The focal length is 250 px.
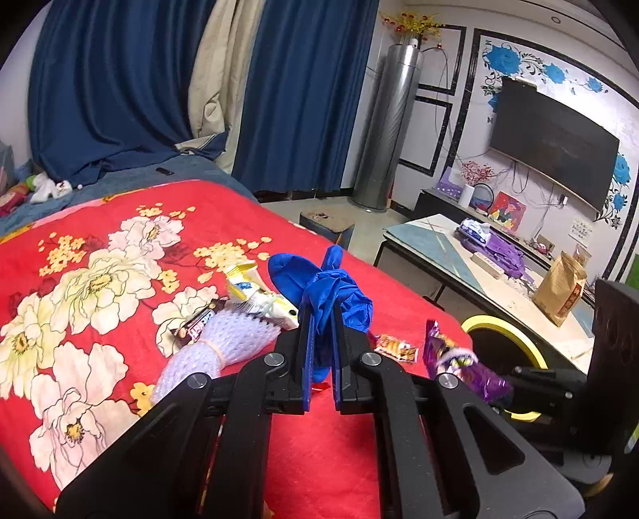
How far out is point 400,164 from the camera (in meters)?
2.41

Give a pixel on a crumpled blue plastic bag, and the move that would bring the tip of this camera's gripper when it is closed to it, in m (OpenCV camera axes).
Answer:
(320, 287), offset (0.001, -0.019, -0.014)

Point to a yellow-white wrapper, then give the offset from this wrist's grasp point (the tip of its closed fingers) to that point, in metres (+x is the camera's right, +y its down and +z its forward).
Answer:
[256, 295], offset (-0.061, 0.006, 0.102)

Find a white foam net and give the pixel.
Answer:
[216,343]

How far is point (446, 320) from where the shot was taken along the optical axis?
0.32 m

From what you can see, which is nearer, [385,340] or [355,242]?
[385,340]

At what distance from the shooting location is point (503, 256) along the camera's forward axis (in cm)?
90.5

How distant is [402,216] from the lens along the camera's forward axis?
8.248 feet

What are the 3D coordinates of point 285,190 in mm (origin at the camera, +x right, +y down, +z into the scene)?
(-294, -557, 2101)

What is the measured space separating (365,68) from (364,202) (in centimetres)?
136.7

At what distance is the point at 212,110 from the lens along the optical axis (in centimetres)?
123.4

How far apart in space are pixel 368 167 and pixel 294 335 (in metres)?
2.42

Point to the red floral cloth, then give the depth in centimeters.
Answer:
(120, 223), 33.2 centimeters

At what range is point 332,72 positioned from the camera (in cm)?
166.1

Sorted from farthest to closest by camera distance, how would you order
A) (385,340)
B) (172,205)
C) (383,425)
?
1. (172,205)
2. (385,340)
3. (383,425)

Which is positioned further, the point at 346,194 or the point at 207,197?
the point at 346,194

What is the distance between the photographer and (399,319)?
0.30 meters

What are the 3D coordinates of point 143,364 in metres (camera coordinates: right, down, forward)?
(-0.159, 0.100, 0.163)

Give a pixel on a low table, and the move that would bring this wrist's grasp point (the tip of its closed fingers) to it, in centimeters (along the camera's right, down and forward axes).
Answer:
[439, 247], offset (49.8, -6.1, 79.9)

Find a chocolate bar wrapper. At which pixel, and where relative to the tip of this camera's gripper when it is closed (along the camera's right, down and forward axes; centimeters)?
(198,325), offset (-11.8, 3.5, 8.1)

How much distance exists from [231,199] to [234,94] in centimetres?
120.9

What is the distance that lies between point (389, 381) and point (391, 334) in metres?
0.23

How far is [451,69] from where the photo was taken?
1642 millimetres
